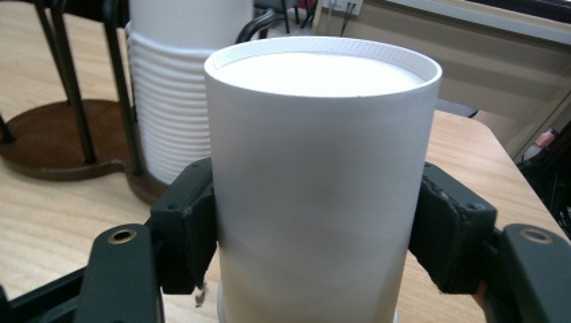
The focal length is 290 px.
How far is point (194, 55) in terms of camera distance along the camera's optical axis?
155 mm

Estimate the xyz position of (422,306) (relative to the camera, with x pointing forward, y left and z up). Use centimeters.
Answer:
(18.5, -8.8, -9.3)

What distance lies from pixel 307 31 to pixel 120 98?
11.190 feet

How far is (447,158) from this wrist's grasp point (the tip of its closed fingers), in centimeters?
29.1

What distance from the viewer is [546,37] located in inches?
47.16

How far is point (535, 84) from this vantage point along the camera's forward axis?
1.336 m

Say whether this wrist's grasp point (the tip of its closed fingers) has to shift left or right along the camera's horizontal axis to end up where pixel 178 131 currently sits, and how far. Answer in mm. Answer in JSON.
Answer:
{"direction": "left", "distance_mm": 75}

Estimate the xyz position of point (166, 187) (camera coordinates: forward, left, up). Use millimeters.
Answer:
(208, 84, -19)

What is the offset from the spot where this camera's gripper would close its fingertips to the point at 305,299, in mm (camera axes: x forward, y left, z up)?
(-44, 4, -26)

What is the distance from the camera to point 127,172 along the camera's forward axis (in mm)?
215

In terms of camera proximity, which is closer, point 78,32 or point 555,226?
point 555,226

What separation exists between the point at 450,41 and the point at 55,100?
1494 millimetres

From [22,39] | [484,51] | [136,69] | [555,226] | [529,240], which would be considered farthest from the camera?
[484,51]

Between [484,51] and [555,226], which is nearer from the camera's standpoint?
[555,226]

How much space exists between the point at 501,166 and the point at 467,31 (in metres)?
1.222

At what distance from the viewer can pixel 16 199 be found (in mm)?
193

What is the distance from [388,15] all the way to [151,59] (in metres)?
1.403

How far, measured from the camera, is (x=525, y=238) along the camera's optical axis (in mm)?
61

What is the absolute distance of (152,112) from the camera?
180mm

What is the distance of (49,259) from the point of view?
16.6 cm

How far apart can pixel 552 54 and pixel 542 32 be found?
13.5 centimetres

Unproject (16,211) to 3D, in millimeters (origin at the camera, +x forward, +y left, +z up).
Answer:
(186, 171, -33)

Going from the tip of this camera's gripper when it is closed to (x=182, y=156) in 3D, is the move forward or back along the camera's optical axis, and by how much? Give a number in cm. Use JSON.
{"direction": "forward", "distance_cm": 8.3}

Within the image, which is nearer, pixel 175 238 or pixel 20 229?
pixel 175 238

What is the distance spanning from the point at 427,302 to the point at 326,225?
174 millimetres

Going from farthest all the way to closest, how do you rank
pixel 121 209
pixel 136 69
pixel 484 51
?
pixel 484 51, pixel 121 209, pixel 136 69

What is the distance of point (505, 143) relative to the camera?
1603 millimetres
